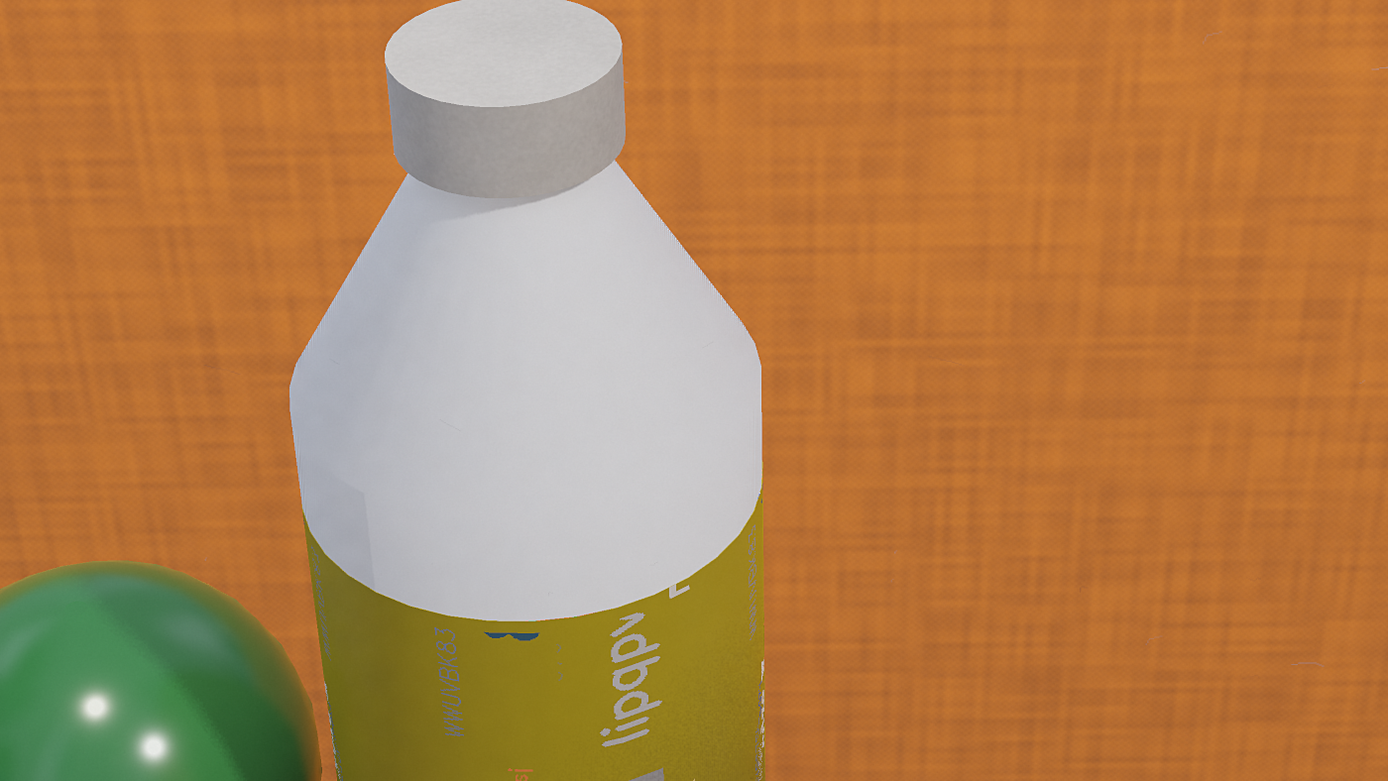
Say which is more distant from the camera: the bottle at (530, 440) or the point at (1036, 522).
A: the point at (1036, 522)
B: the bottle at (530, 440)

A

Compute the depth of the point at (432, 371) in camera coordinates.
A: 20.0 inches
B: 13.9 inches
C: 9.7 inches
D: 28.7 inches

B

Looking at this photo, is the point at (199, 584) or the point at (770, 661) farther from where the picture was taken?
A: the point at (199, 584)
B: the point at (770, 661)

B

